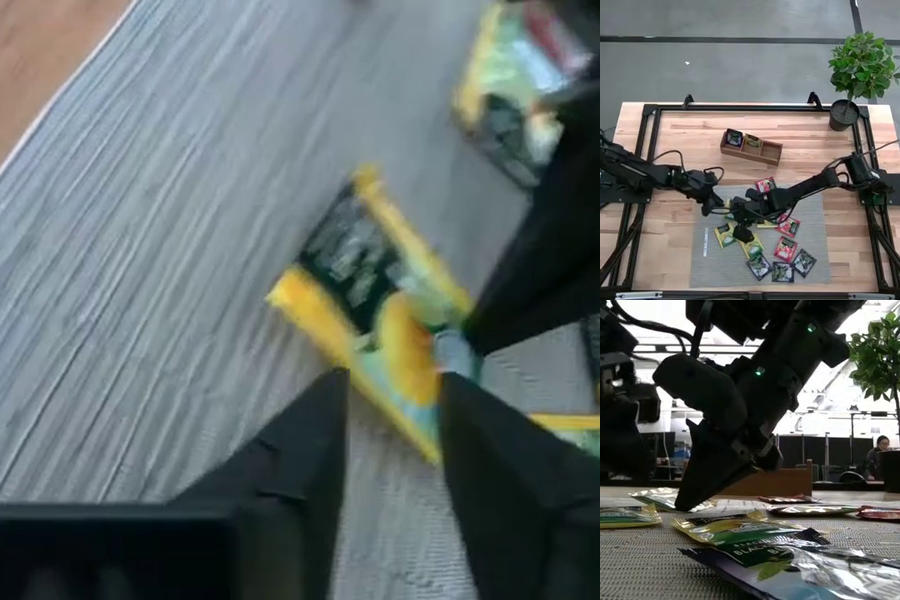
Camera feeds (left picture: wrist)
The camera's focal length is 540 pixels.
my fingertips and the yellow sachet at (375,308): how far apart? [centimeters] Estimated at 3.9 cm.
